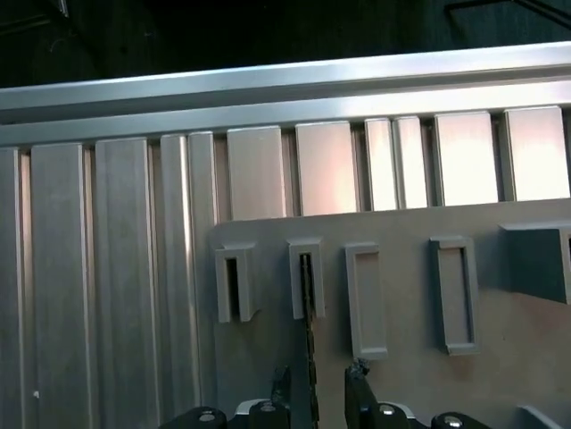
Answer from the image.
I need to know: is point (204,206) over 9 centimeters from the camera?
Options: Yes | No
Yes
Which has the larger distance to the camera, point (448,416) or point (293,274)?
Options: point (293,274) | point (448,416)
point (293,274)
Can you see whether point (469,154) or point (261,412) is farther from the camera?
Options: point (261,412) | point (469,154)
point (469,154)
Point (293,274) to point (353,202), how far?
Options: 26 centimeters | 6 centimeters | 12 centimeters
6 centimeters
